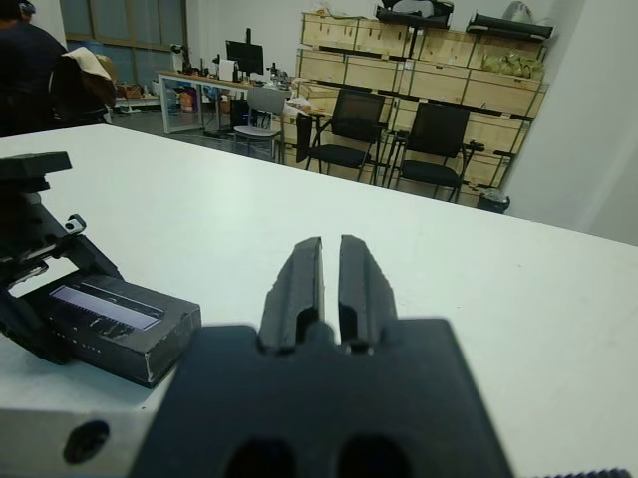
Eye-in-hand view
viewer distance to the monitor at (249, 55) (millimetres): 3519
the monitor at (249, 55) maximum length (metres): 0.444
